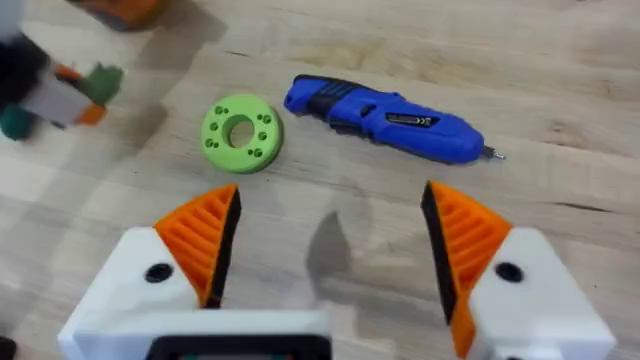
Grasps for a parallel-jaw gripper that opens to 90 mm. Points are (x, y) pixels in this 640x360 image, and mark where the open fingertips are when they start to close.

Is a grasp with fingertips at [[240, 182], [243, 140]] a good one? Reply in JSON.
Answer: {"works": true}

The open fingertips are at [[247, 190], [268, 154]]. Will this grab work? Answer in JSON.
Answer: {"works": false, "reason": "finger_hits_object"}

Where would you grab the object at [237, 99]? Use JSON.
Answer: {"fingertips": [[245, 134], [274, 100]]}

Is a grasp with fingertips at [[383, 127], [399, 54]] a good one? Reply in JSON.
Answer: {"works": false, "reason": "finger_hits_object"}

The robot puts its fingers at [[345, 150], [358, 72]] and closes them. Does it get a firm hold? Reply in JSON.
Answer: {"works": true}

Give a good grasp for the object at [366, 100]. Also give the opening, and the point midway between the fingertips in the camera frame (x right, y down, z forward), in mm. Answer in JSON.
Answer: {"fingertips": [[369, 151], [392, 86]], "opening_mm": 76, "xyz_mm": [60, -59, 388]}

